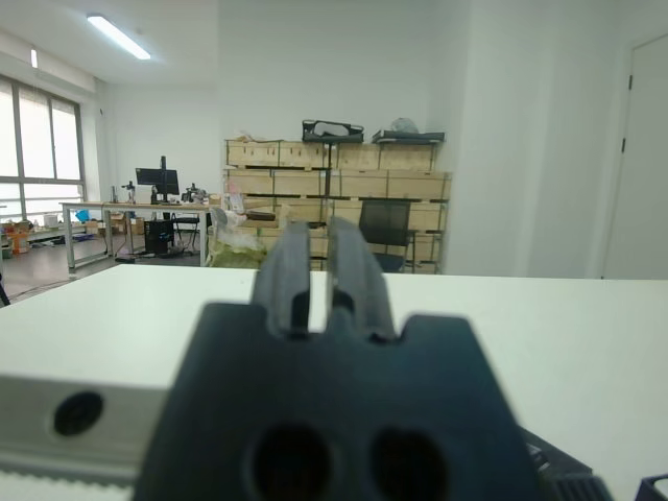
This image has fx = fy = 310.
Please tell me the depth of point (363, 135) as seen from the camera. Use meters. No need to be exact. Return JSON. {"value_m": 3.0}
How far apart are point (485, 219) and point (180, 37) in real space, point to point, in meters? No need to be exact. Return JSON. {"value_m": 4.0}
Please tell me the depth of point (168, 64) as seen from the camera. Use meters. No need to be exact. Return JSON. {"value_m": 4.1}
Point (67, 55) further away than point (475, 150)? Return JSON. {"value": true}
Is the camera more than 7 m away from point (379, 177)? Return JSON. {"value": false}
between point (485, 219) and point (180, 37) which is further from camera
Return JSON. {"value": "point (180, 37)"}
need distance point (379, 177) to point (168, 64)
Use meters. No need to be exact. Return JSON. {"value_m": 3.4}
